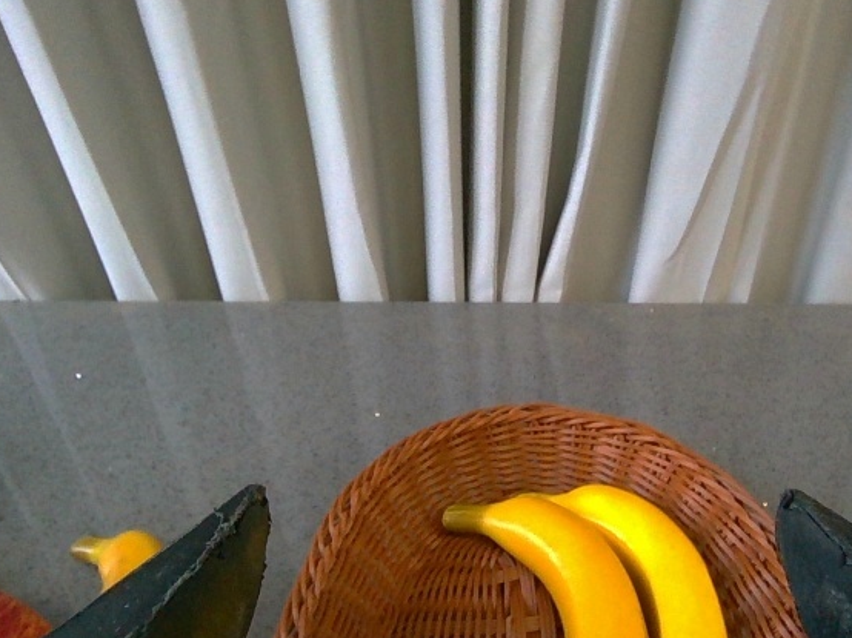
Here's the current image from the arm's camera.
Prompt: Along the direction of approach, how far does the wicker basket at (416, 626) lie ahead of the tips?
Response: Approximately 136 millimeters.

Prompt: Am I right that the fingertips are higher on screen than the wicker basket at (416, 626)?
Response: Yes.

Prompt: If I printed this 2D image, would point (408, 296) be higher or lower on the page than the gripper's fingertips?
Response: In the 2D image, point (408, 296) appears higher than the gripper's fingertips.

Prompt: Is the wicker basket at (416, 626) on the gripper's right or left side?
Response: The wicker basket at (416, 626)? left.

